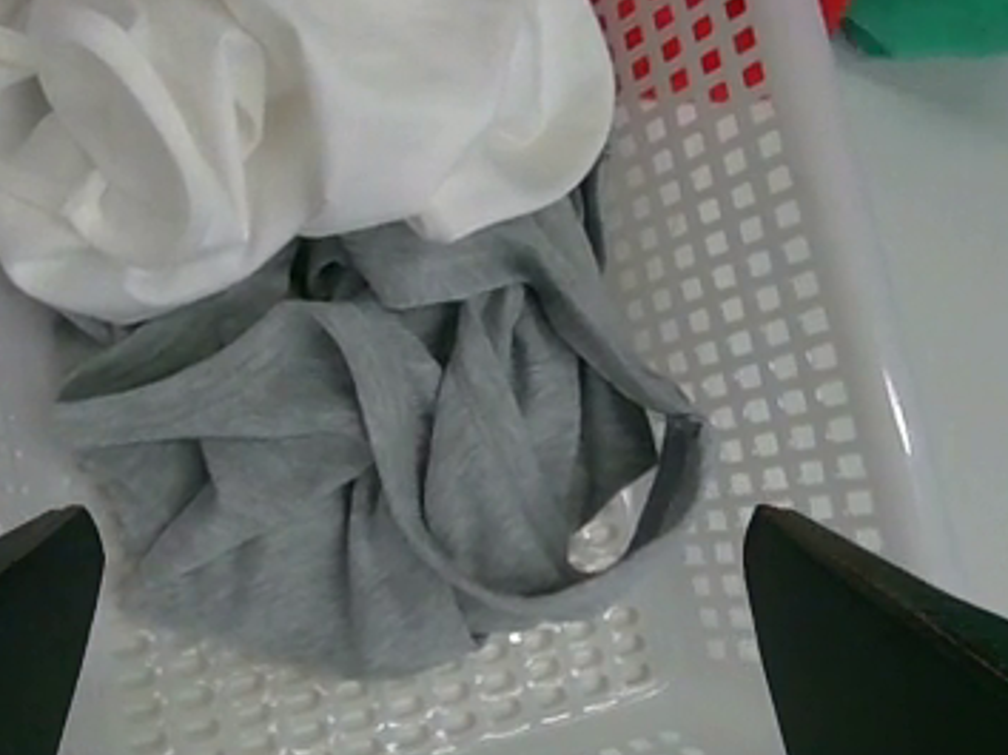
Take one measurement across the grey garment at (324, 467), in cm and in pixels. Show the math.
Physical size ≈ 15.6 cm
Edges: (124, 531), (645, 366)
Size in the image = √((645 − 124)² + (531 − 366)²) = 547 px
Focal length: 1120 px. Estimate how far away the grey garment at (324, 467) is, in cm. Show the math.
Distance = focal length × physical size / size in the image = 1120 × 15.6 / 547 = 31.9 cm
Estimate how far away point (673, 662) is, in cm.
37.5
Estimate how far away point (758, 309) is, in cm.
32.8
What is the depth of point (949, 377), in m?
0.433
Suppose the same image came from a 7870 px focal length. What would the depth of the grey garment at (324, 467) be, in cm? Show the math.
Distance = focal length × physical size / size in the image = 7870 × 15.6 / 547 = 224.4 cm
